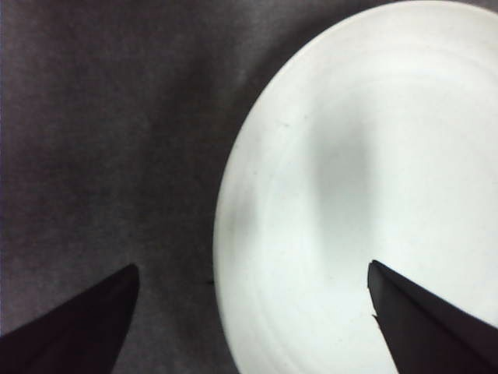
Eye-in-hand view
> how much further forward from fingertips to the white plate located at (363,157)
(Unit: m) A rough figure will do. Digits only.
0.06
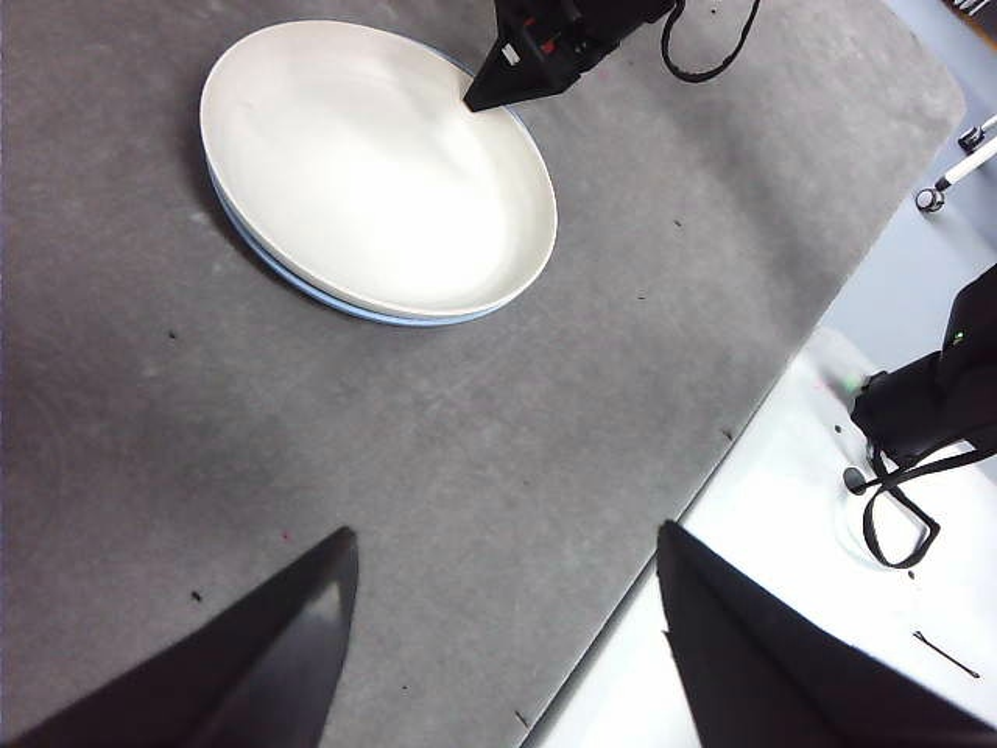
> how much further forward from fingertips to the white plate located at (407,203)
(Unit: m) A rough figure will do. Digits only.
0.33
